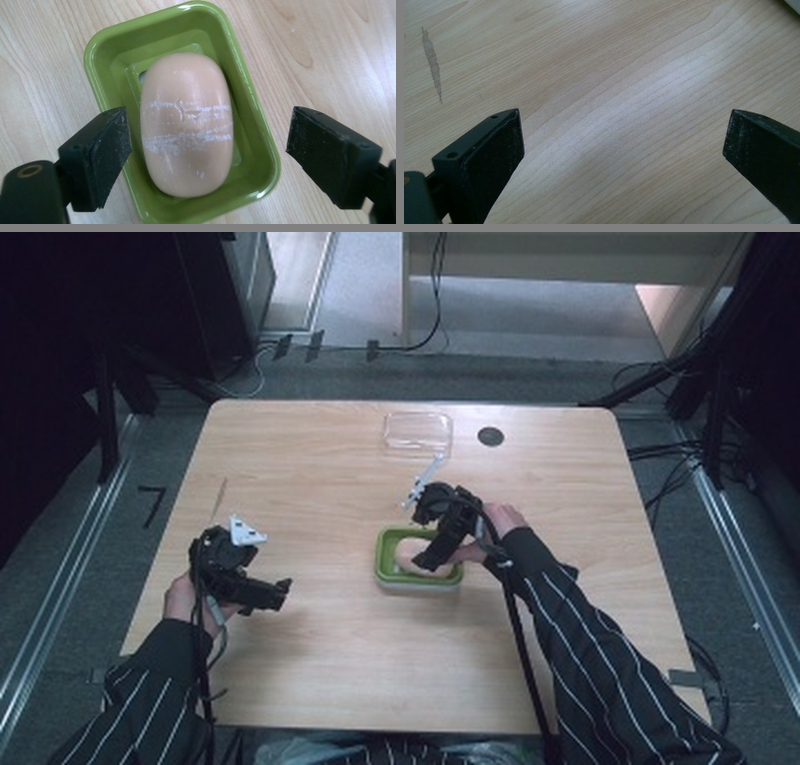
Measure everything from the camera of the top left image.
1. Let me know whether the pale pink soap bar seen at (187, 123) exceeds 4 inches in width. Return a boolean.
False
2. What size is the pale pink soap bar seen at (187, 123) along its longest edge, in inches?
3.3
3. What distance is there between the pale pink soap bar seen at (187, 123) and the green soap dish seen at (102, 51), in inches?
2.7
